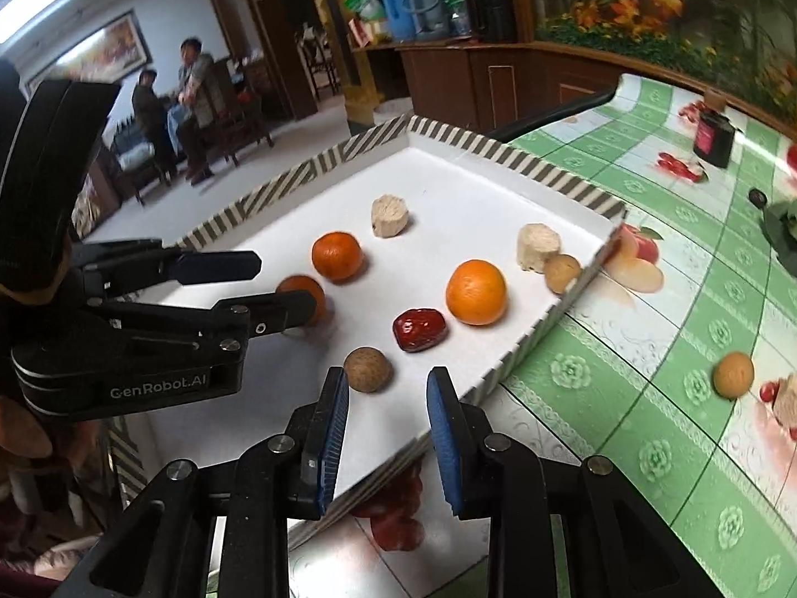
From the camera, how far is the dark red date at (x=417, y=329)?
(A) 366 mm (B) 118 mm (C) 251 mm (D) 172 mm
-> D
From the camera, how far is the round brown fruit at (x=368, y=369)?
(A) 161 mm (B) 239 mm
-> A
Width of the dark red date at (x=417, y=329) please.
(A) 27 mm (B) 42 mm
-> A
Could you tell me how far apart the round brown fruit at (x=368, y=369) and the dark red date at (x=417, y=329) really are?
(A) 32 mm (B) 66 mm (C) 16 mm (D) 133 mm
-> A
